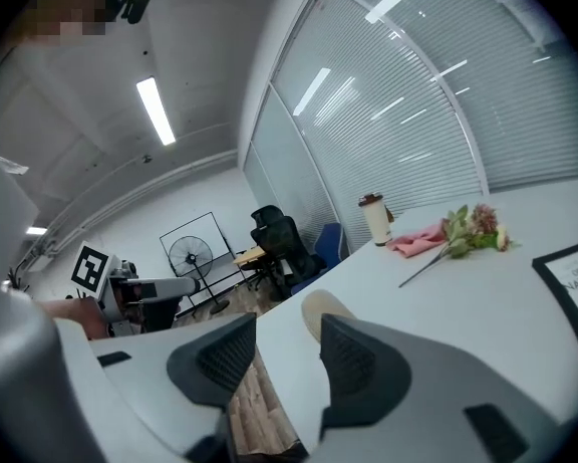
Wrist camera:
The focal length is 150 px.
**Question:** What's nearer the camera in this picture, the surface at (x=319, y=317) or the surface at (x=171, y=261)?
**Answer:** the surface at (x=319, y=317)

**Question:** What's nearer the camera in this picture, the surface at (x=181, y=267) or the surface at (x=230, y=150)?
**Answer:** the surface at (x=181, y=267)

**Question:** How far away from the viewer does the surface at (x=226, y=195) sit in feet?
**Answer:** 10.3 feet

